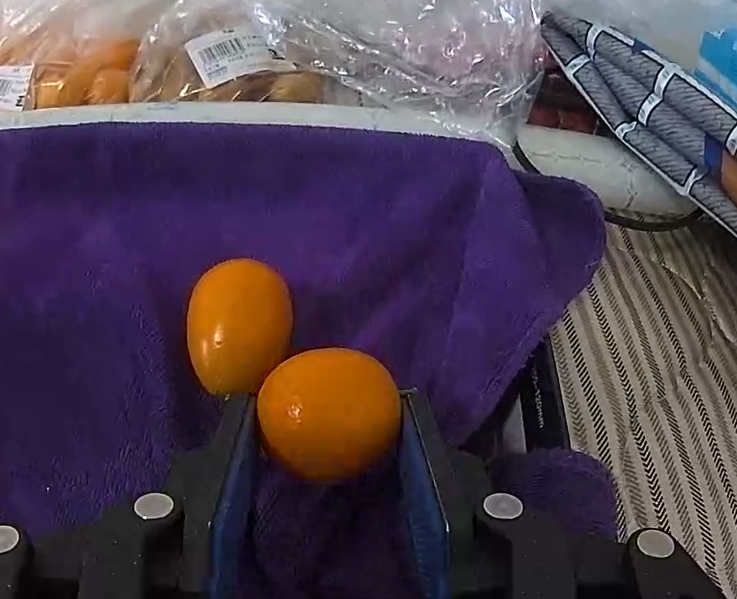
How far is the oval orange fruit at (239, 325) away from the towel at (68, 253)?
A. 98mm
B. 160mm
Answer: A
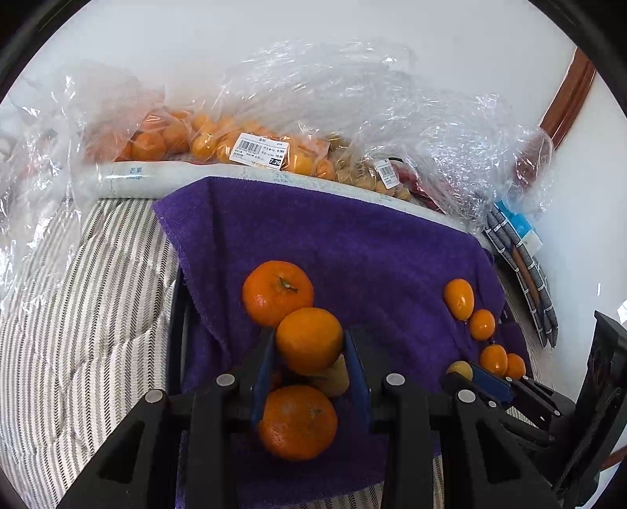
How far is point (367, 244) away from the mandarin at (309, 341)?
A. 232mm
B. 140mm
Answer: B
